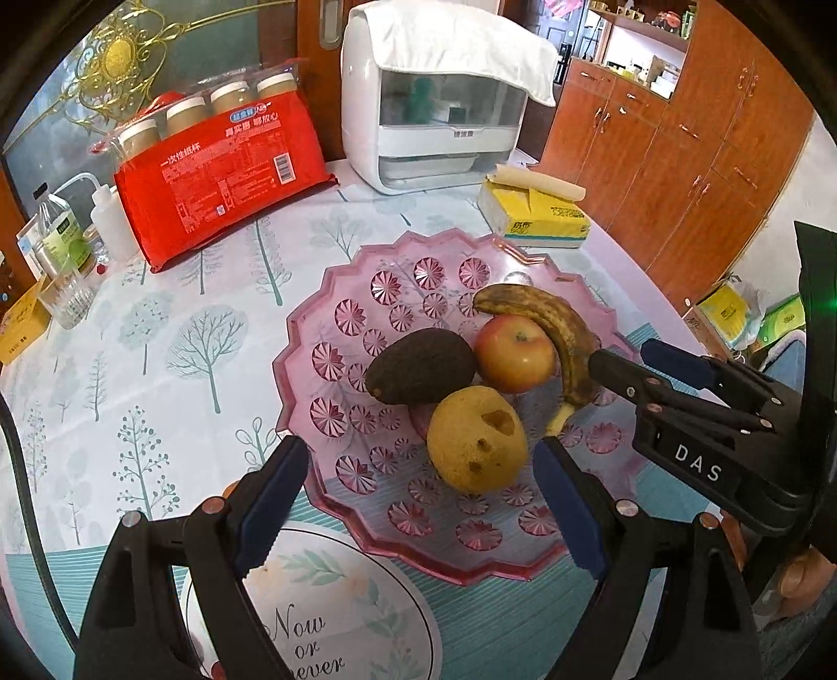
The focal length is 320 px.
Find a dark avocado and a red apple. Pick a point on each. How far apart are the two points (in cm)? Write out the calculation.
Dark avocado: pixel (428, 364), depth ≈ 22.2 cm
Red apple: pixel (512, 350), depth ≈ 22.9 cm
Difference across the image ≈ 6.3 cm
Depth difference = 22.9 − 22.2 = 0.7 cm
Straight-line distance = √(difference across the image² + depth difference²) = √(6.3² + 0.7²) = 6.3 cm
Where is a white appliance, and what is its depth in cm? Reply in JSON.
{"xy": [437, 86], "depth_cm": 30.4}
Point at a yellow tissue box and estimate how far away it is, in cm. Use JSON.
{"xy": [524, 216], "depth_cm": 35.2}
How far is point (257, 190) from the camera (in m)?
0.343
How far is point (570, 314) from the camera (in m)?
0.242
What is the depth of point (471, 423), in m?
0.188
